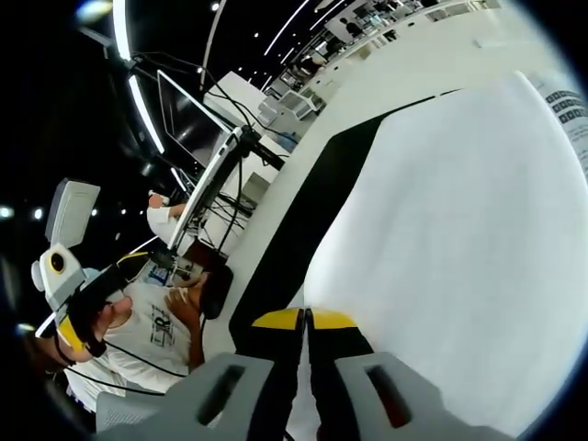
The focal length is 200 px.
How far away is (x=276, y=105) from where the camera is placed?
2.984 meters

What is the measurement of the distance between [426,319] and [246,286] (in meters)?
0.217

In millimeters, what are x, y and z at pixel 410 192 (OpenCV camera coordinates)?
(70, -21, 111)

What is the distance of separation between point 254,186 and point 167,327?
61.96 inches

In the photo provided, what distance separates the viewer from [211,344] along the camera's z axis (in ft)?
0.741

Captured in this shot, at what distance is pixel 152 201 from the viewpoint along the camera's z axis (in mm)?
1632

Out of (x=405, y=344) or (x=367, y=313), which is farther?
(x=367, y=313)

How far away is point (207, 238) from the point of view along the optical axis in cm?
161.9

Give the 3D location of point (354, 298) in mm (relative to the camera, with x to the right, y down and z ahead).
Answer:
(30, 42, 104)

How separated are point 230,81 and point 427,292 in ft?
16.378

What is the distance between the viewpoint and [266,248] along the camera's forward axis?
9.77 inches

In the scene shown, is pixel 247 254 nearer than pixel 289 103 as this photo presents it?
Yes

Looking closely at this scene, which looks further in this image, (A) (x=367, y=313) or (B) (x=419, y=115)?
(B) (x=419, y=115)

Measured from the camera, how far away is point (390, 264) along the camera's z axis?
9.7cm

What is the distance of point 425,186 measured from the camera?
0.102 meters

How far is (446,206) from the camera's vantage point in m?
0.084

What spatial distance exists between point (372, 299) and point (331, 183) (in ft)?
0.462

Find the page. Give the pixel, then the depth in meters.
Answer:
(441, 212), 0.085 meters
